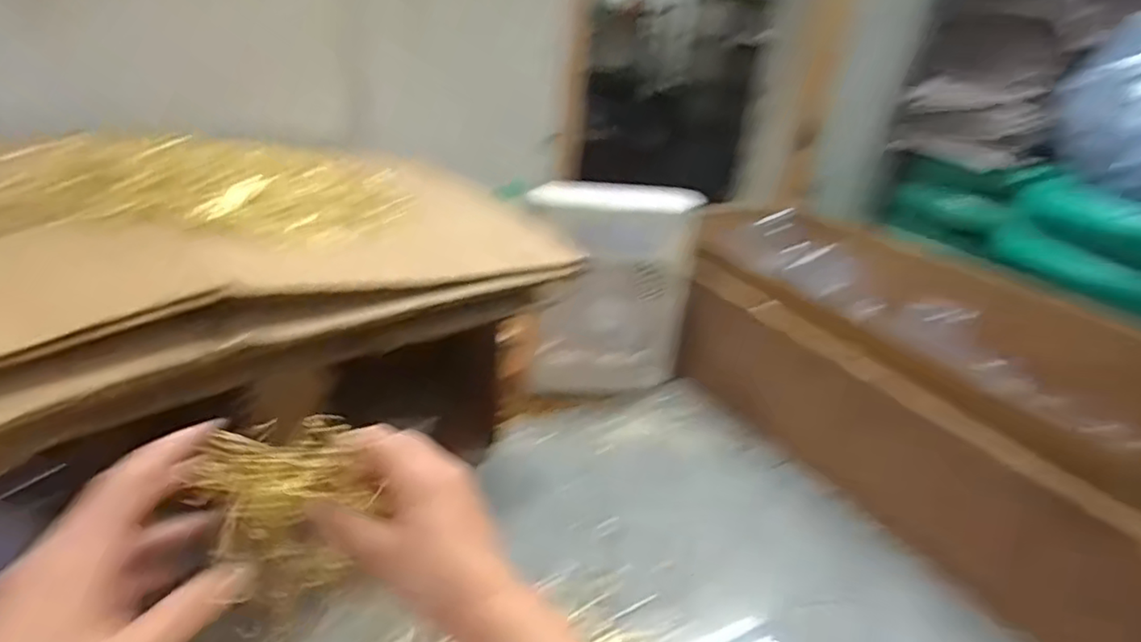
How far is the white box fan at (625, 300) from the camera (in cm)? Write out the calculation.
Endpoints: (608, 183), (608, 394)
Physical size ≈ 26.8 cm
Size in the image = 394 − 183 = 211 px
Focal length ≈ 640 px
Distance = focal length × physical size ÷ size in the image = 640 × 26.8 ÷ 211 = 81.3 cm
